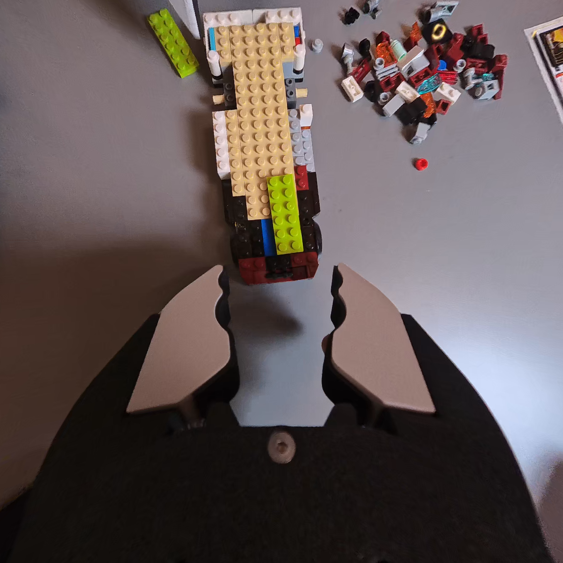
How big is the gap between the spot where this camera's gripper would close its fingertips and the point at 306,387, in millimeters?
85

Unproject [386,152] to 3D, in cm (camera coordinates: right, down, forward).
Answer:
(7.7, -9.4, 17.2)

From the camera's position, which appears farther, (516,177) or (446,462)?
(516,177)

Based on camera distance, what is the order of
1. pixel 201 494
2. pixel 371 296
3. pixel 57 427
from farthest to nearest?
1. pixel 57 427
2. pixel 371 296
3. pixel 201 494

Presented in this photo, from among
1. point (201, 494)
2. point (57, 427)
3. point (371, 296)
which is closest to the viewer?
point (201, 494)

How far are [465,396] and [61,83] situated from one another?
28.8cm

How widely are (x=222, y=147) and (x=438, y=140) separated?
15.5cm

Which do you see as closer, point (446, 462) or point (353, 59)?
point (446, 462)

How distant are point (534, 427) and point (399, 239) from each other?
16.0 centimetres

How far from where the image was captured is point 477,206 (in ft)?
0.563

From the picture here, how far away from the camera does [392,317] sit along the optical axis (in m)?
0.089

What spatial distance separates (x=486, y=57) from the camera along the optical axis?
0.170 meters

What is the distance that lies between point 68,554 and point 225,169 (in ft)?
0.522

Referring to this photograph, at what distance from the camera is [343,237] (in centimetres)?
16.8

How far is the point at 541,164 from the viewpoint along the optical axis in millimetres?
174

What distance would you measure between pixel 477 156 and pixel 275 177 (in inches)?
6.02

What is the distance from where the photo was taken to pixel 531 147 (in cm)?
17.4

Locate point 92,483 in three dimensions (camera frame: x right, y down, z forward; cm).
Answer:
(-3.8, 4.1, 4.8)

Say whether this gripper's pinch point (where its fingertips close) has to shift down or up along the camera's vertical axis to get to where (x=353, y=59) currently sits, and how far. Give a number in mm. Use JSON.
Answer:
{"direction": "up", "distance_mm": 155}

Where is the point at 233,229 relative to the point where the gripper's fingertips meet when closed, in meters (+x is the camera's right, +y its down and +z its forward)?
(-0.033, -0.028, 0.021)

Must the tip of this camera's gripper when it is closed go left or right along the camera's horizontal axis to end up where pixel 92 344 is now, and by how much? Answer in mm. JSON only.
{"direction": "left", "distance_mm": 128}

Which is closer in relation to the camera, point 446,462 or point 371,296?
point 446,462

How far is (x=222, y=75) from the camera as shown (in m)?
0.161

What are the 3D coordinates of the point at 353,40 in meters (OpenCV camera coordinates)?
(0.053, -0.179, 0.175)

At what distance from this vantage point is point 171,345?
0.253ft

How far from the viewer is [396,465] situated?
47 millimetres

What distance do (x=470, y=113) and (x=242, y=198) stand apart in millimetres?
182
